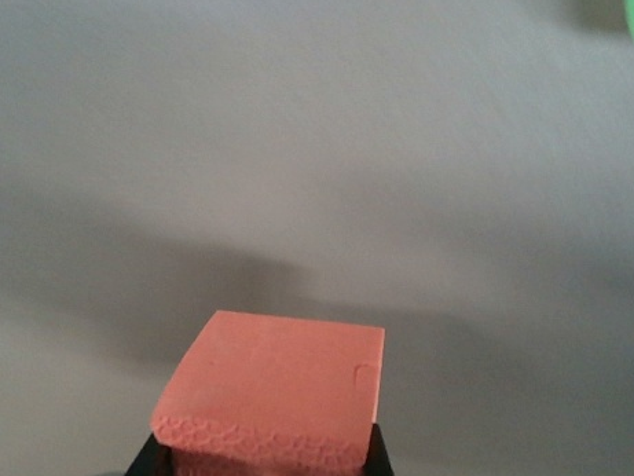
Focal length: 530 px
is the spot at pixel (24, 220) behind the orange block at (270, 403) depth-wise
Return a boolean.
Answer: true
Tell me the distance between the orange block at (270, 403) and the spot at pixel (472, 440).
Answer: 170 millimetres
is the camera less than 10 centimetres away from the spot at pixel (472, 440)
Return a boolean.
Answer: false
